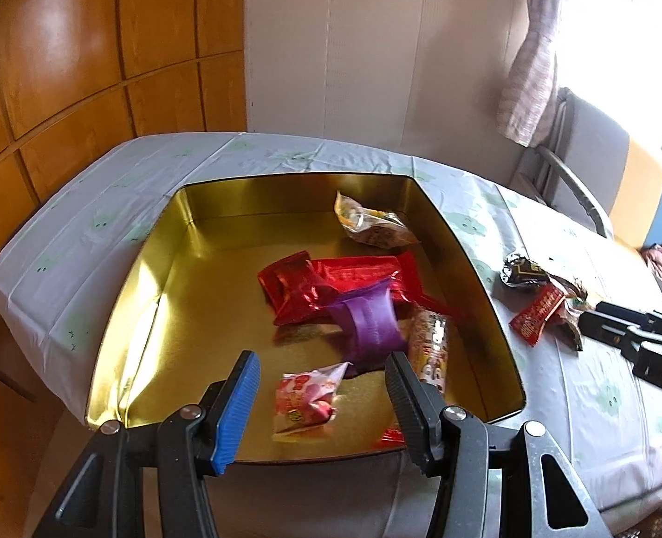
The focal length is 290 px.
The pink packet located at (305, 397) and the long bar located at (431, 346) sit about 0.09 metres from each other.
The photo places the pink packet located at (305, 397) at a depth of 0.15 metres.
The actual distance between the spot at (95, 179) and the gold tin located at (147, 283) is close to 0.43 metres.
Seen from the camera, the gold tin located at (147, 283) lies at a depth of 0.22 metres.
Of the spot at (361, 388) and the pale packet located at (373, 227), the one nearer the lens is the spot at (361, 388).
The Euclidean distance from the pale packet located at (373, 227) to the purple packet located at (368, 325) measures 0.11 metres.
From the camera's viewpoint, the closer of the spot at (158, 267) and the purple packet located at (368, 325) is the purple packet located at (368, 325).
In this image, the depth of the long bar located at (431, 346) is roughly 0.18 metres.
